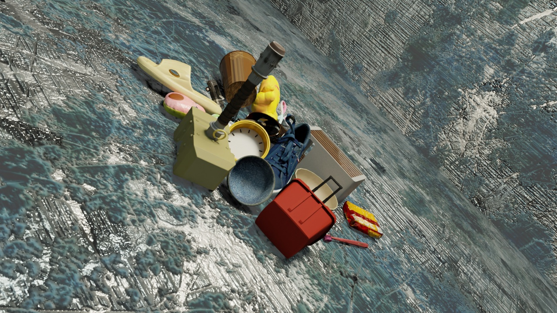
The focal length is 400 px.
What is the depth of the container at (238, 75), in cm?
131.8
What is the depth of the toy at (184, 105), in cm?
100.6
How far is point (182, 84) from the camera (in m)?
1.032
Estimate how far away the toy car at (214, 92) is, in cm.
117.8
